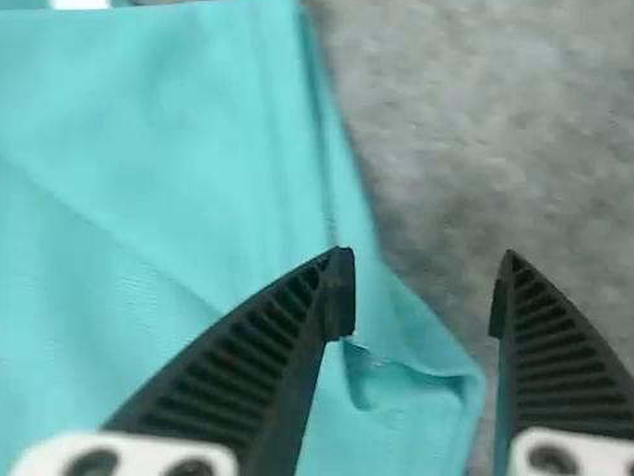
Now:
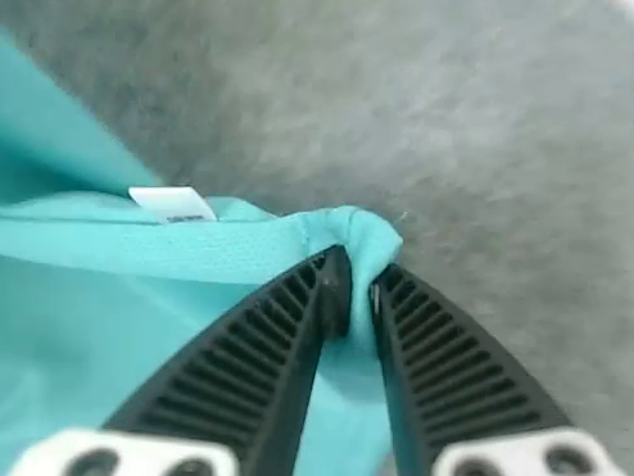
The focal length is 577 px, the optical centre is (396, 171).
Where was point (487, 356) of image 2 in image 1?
on the gripper
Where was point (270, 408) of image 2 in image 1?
on the gripper
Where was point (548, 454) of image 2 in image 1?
on the gripper
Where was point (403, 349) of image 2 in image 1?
on the gripper
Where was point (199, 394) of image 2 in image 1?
on the gripper
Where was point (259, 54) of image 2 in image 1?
out of view
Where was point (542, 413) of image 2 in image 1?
on the gripper
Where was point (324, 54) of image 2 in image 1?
out of view
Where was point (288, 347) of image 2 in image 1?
on the gripper
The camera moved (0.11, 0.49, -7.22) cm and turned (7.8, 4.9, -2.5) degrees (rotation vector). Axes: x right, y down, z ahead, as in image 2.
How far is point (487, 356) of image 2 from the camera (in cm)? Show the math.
In image 1: it moves with the camera, so can't triangulate
Depth by eye ≈ 9.8 cm
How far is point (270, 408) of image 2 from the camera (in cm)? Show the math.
In image 1: it moves with the camera, so can't triangulate
Depth by eye ≈ 8.6 cm
